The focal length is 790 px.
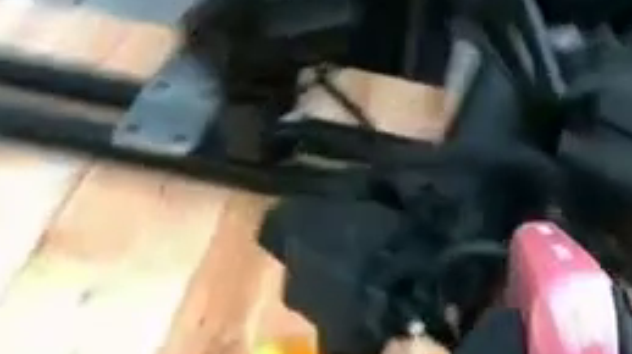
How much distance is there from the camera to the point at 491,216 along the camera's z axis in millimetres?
314

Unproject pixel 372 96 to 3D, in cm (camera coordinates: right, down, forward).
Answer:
(4.6, -6.3, 62.5)

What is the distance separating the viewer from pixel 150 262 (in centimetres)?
48.9

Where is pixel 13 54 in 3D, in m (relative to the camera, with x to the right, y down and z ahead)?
(-0.206, -0.085, 0.616)

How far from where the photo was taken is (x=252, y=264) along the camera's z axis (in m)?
0.50

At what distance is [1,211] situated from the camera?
513 millimetres

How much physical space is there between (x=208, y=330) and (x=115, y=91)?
0.21 meters

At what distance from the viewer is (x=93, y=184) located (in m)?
0.54

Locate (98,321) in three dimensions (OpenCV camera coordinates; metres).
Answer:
(-0.112, 0.078, 0.454)

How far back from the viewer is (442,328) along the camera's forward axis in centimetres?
29.6

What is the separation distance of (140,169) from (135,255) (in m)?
0.08

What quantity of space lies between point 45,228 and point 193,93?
0.466ft

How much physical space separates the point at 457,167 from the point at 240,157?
23.9cm

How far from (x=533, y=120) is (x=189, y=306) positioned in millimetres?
248

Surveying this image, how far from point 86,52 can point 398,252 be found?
0.40 m

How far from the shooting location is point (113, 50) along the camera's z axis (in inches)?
25.33

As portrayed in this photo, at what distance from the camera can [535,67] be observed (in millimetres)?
284

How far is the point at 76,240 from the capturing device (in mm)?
499
